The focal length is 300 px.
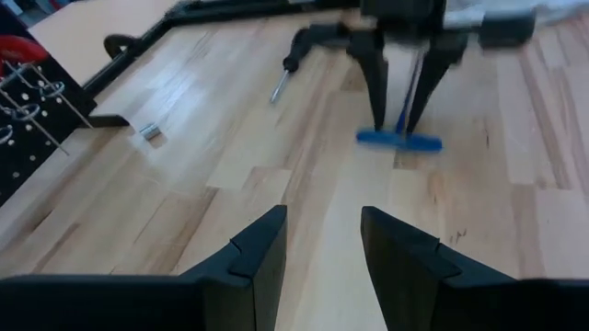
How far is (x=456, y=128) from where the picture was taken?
279 millimetres

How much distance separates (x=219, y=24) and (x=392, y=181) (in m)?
0.51

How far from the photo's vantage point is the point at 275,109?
363mm

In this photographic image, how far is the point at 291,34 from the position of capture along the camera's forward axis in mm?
486

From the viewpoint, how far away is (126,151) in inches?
14.98

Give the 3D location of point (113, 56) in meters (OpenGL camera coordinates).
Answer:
(-0.362, 0.221, -0.582)

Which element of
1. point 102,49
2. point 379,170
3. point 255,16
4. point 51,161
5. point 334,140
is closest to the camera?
point 379,170

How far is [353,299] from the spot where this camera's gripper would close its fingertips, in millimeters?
120

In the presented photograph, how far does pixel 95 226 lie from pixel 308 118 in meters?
0.25

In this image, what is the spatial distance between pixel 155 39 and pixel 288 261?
0.58 metres

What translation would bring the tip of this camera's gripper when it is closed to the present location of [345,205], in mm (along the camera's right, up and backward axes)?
(31, -12, -143)

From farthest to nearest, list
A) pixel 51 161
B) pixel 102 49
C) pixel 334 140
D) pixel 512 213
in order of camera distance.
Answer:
pixel 102 49, pixel 51 161, pixel 334 140, pixel 512 213

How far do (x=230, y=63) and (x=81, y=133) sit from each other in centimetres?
24.4

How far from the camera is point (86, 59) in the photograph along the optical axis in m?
0.66

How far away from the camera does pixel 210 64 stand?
1.587 ft

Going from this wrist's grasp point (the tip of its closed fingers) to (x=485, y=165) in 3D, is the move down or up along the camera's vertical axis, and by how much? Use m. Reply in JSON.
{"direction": "up", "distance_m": 0.022}

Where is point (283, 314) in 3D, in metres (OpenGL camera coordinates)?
(-0.009, -0.102, -0.207)

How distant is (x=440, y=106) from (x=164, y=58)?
0.48 metres

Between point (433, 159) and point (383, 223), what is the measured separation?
0.20 meters

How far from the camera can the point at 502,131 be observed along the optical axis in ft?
0.87

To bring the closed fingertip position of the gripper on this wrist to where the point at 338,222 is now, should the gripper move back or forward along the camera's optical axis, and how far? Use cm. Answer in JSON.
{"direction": "forward", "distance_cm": 13.4}

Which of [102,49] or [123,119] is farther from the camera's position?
[102,49]

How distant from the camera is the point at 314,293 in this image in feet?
0.69

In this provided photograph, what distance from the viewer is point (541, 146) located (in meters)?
0.24

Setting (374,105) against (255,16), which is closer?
(374,105)

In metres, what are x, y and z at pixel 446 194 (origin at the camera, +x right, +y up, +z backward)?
(0.119, -0.021, -0.237)
